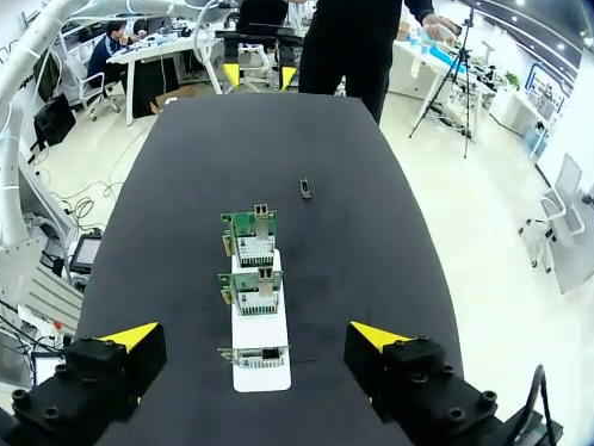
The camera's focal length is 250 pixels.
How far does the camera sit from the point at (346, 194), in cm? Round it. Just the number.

52

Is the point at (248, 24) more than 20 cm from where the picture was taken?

yes

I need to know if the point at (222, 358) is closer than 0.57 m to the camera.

yes

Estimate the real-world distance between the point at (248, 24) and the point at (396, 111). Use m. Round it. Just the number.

2.64

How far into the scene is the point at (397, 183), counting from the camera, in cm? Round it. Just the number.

56

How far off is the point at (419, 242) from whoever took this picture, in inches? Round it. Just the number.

18

